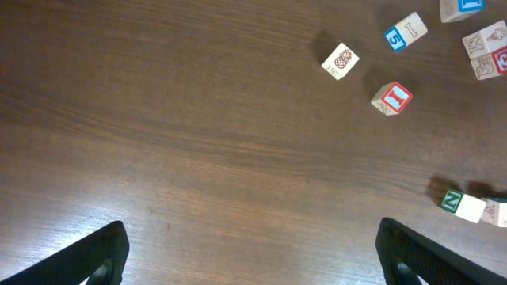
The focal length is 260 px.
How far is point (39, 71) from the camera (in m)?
0.362
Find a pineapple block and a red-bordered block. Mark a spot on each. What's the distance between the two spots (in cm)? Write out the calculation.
Pineapple block: pixel (342, 59), depth ≈ 31.8 cm
Red-bordered block: pixel (397, 97), depth ≈ 31.8 cm
Difference across the image ≈ 8.3 cm
Depth difference = 31.8 − 31.8 = 0.0 cm
Straight-line distance = √(difference across the image² + depth difference²) = √(8.3² + 0.0²) = 8.3 cm
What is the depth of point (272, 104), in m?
0.354
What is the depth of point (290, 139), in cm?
35.5
